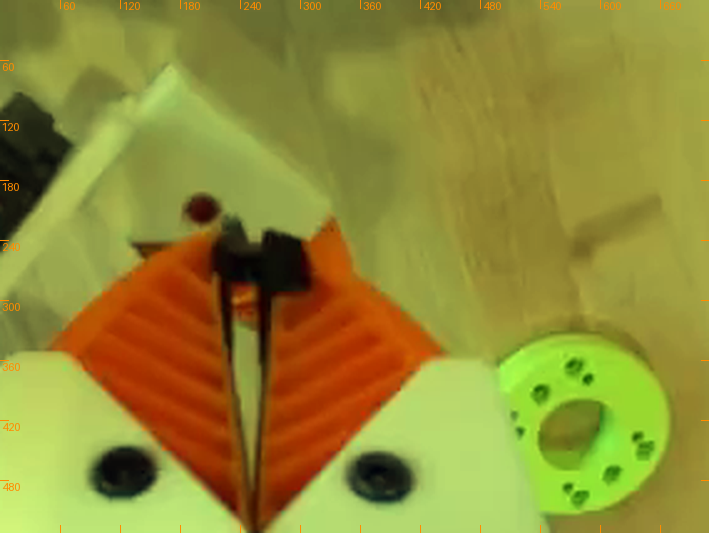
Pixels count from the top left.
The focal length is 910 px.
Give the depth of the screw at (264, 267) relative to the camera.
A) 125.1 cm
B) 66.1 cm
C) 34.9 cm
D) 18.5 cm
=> D) 18.5 cm
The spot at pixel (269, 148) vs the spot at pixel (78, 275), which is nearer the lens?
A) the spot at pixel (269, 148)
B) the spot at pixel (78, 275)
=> A) the spot at pixel (269, 148)
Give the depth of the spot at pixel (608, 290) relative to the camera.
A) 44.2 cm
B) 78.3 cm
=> A) 44.2 cm
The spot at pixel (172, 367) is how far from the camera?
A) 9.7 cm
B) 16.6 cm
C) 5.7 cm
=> B) 16.6 cm
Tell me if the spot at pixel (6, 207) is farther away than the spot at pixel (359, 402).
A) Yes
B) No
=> A) Yes
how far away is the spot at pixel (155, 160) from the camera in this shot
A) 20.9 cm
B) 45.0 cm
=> A) 20.9 cm
